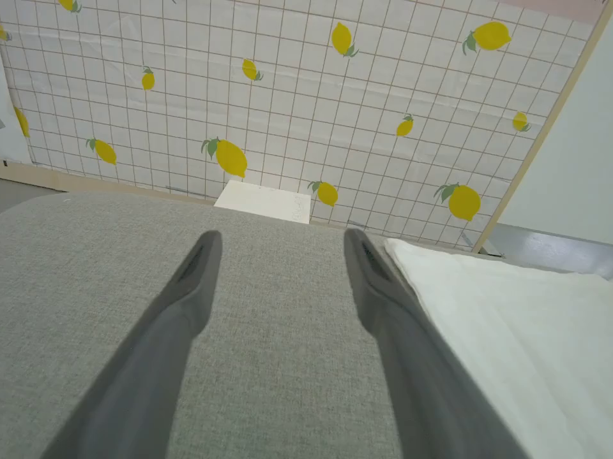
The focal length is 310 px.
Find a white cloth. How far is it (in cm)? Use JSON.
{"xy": [534, 338], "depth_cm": 20.8}
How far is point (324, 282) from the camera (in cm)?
23.8
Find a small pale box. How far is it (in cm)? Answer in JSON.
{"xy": [265, 200], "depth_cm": 79.1}
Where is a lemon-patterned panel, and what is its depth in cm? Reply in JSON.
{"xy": [277, 95], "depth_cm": 72.2}
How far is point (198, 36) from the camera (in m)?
0.677
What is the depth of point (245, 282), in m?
0.226
